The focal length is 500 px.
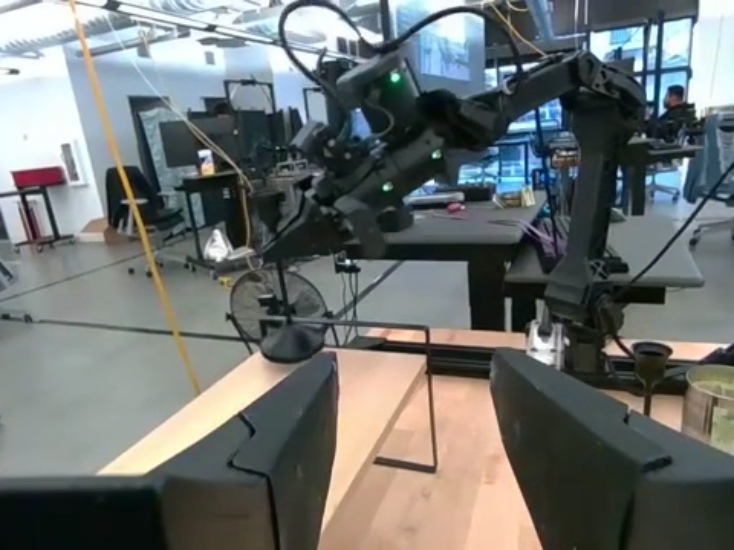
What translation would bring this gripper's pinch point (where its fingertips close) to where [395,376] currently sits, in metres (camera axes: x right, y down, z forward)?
(0.018, 0.079, 0.374)

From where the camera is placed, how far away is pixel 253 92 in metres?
5.25

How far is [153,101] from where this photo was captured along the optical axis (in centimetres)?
513.7

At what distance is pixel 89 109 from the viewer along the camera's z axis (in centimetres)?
529.6

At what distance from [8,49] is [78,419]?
467.9 cm

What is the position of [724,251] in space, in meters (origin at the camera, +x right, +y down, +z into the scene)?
(2.822, -0.187, 3.887)

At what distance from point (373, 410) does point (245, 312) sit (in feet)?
7.62

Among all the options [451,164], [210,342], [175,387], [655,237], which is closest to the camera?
[451,164]

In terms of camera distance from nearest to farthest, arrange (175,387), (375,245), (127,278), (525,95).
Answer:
1. (375,245)
2. (525,95)
3. (175,387)
4. (127,278)

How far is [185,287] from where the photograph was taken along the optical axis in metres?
4.24

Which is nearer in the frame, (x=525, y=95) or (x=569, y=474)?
(x=569, y=474)

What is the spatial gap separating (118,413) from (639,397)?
7.610ft

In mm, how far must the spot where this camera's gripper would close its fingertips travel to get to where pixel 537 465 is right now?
34

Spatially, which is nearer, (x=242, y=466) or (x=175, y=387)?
(x=242, y=466)

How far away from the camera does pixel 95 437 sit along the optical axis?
2142mm

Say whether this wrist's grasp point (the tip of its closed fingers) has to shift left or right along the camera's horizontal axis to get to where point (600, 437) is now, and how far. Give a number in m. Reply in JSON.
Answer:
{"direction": "right", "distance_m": 0.022}

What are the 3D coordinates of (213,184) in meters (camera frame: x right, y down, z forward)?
(-1.442, -0.853, 4.642)

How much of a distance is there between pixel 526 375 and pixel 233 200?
485.5 centimetres

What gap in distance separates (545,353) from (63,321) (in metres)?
3.87

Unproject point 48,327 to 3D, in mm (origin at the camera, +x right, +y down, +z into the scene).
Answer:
(-2345, 388, 3597)

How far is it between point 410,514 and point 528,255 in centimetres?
74.8

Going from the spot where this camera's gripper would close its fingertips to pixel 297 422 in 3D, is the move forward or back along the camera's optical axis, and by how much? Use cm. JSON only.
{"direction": "back", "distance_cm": 3.9}

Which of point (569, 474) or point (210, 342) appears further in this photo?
point (210, 342)

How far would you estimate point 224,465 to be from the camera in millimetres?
59

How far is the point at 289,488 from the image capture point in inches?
2.59

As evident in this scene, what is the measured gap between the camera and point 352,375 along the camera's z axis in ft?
1.62

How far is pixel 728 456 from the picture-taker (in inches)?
2.37
